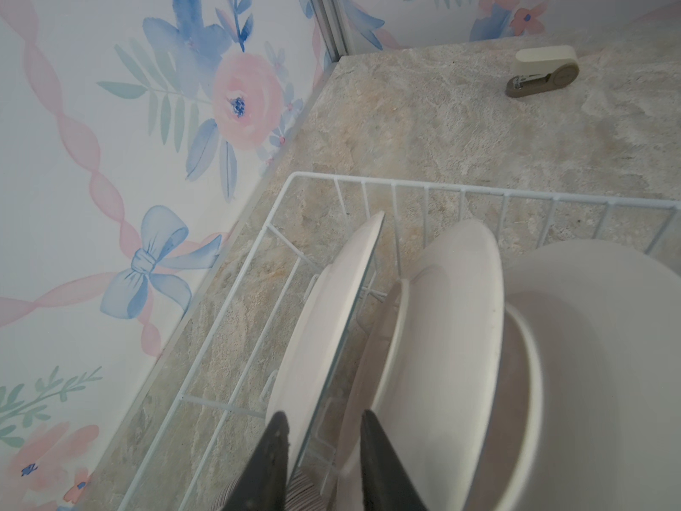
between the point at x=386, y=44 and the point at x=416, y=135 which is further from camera The point at x=386, y=44.
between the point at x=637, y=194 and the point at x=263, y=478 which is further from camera The point at x=637, y=194.
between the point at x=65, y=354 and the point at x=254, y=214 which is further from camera The point at x=254, y=214.
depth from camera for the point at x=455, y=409 0.092 metres.
